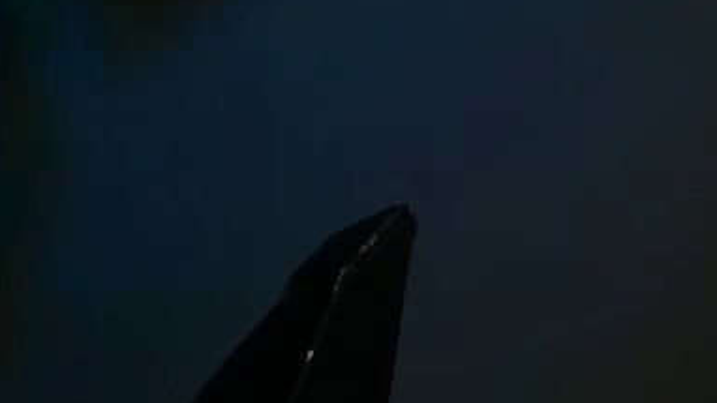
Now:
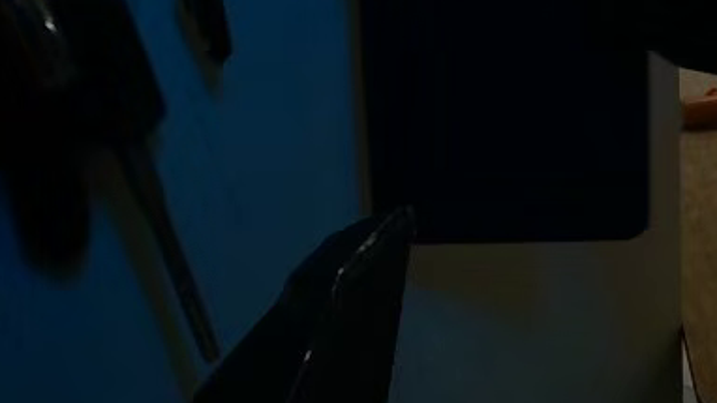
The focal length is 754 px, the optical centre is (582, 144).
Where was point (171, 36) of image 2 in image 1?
out of view
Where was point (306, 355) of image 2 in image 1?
on the gripper
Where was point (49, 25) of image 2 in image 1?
out of view
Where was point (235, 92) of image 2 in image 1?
out of view
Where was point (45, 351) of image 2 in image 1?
out of view
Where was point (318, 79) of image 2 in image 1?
out of view
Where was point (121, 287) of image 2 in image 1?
out of view
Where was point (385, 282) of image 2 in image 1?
on the gripper
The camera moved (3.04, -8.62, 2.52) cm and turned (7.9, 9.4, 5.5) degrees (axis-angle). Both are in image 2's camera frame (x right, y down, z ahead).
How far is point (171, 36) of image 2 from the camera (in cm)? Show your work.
Match in image 1: out of view, so can't triangulate
Depth ~ 14.8 cm
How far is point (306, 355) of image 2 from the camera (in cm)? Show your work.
Match in image 1: it moves with the camera, so can't triangulate
Depth ~ 7.4 cm
